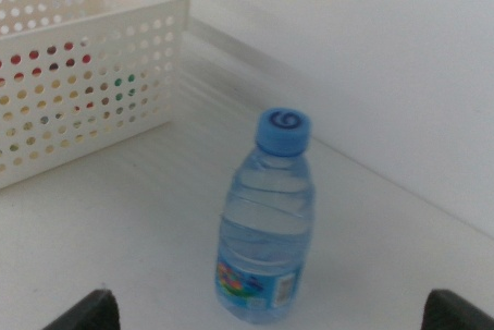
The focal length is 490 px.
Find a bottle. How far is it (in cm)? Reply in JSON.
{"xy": [264, 233], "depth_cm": 30.8}
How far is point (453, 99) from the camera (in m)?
0.44
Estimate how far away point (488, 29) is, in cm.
39.7
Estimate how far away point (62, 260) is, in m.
0.42
